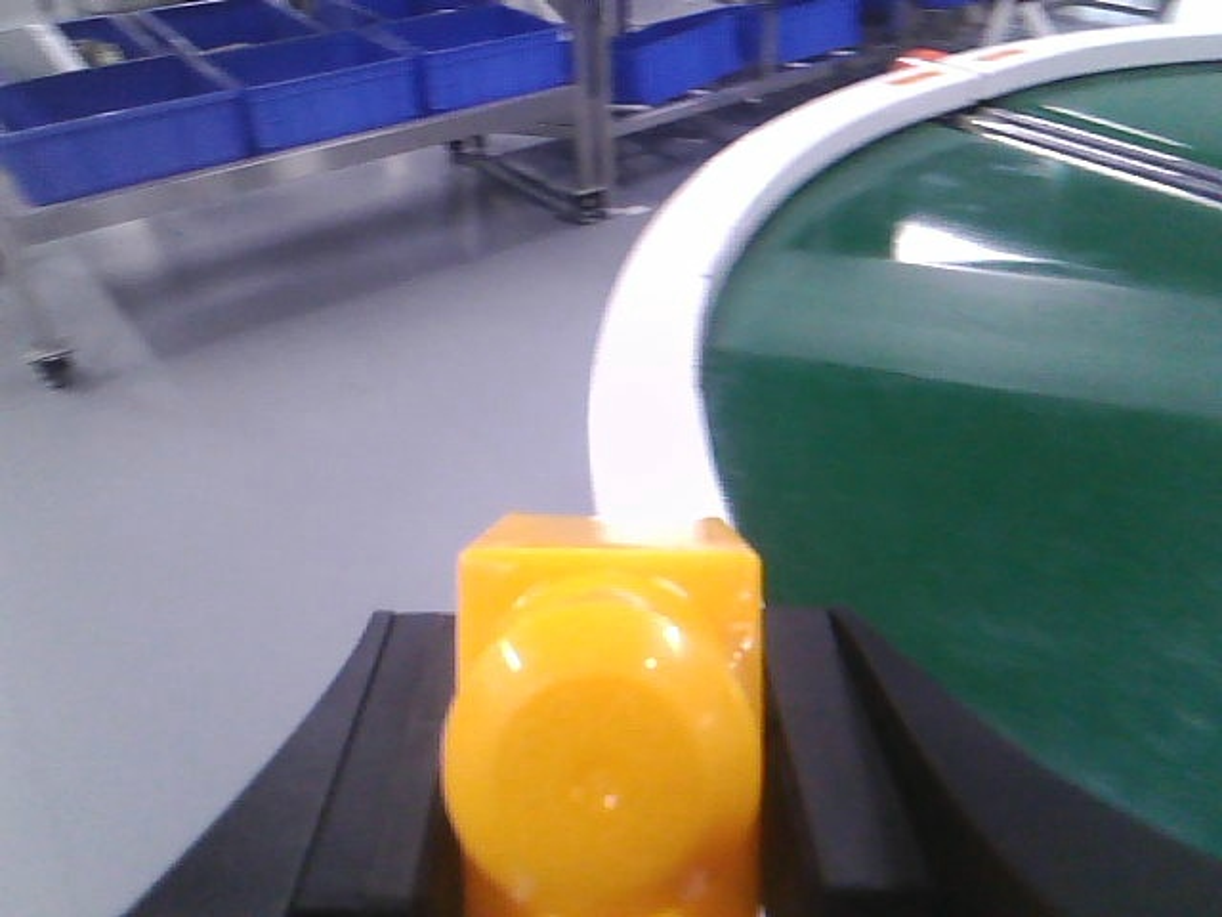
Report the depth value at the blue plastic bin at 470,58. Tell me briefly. 2.397 m or so.
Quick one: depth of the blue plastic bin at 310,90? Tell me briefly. Maybe 2.184 m.
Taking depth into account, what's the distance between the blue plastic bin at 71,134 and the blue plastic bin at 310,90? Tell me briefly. approx 0.512 m
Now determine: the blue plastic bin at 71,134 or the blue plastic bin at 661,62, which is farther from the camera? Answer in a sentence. The blue plastic bin at 661,62, it's more distant.
